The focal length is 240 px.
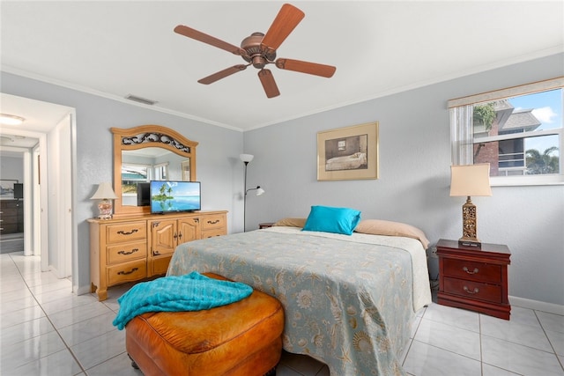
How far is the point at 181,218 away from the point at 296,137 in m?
2.21

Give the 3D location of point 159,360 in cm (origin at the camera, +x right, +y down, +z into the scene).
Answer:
(-61, 86, 121)

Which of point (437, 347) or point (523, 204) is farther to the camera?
point (523, 204)

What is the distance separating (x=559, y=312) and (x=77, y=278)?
16.2ft

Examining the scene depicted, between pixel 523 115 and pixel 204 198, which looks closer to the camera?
pixel 523 115

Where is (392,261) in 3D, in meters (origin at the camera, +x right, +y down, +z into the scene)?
(0.81, 0.54, 1.78)

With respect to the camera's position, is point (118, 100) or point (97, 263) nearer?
point (97, 263)

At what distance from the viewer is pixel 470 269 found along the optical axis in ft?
7.58

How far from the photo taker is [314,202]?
3.88 metres

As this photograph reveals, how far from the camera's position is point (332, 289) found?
139 centimetres

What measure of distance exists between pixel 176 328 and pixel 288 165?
328 centimetres

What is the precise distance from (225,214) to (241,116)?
1.69 m

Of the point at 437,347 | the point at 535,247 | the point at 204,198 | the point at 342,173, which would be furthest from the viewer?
the point at 204,198

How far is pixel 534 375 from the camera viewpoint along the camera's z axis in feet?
4.89

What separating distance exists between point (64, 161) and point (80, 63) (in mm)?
1509

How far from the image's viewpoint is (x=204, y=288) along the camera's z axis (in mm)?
1516

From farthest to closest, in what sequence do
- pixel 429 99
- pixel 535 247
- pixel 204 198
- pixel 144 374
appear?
pixel 204 198 → pixel 429 99 → pixel 535 247 → pixel 144 374

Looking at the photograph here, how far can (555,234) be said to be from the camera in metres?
2.26

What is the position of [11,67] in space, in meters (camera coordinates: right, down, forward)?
(-2.71, -1.21, 2.44)

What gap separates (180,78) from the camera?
9.07 feet

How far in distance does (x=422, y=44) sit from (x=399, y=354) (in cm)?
251

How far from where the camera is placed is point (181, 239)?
338 cm

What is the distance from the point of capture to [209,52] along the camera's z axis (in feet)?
7.36
